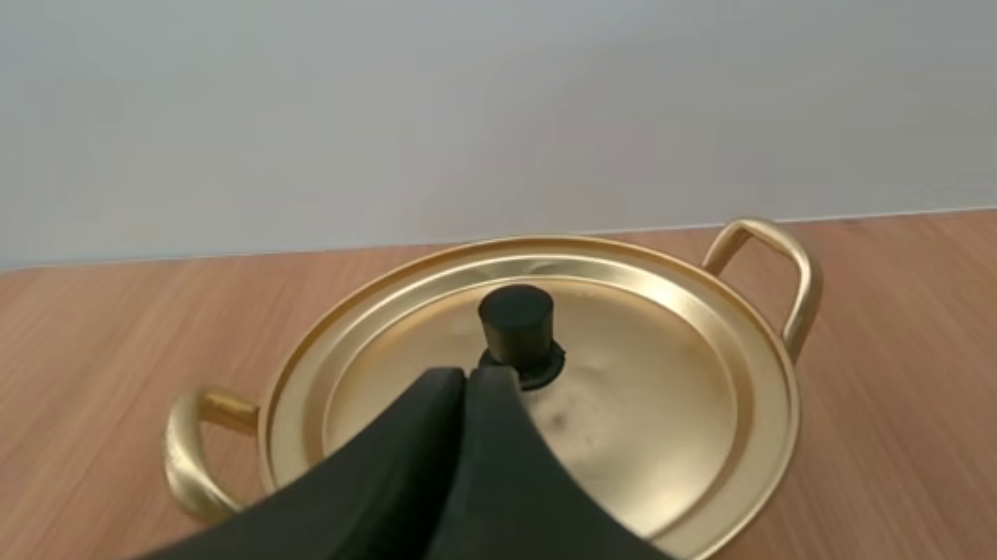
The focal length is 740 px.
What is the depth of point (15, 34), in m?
0.37
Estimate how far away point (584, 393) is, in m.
0.23
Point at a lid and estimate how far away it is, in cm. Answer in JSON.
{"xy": [668, 410], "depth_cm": 22.4}
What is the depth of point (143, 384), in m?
0.35
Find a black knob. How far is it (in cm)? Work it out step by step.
Position in the image: (518, 312)
Edge pixels: (519, 284), (523, 387)
Size in the image = √((523 - 519)² + (387 - 284)²) = 103 px
Real size ≈ 3.2 cm
Depth = focal length × real size / size in the image = 740 × 3.2 / 103 = 23.0 cm
